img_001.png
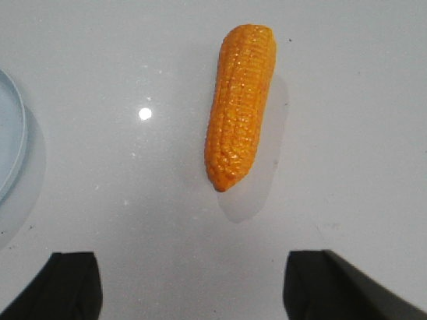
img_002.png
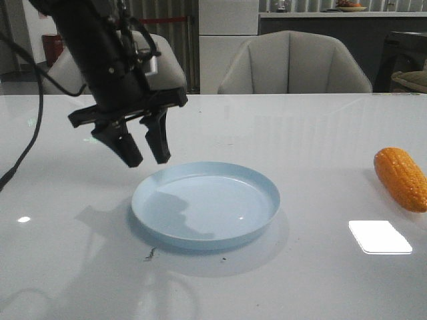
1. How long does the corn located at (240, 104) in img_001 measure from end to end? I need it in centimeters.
roughly 13.0 cm
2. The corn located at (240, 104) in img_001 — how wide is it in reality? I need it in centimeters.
roughly 3.8 cm
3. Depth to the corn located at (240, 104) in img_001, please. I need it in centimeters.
roughly 27.6 cm
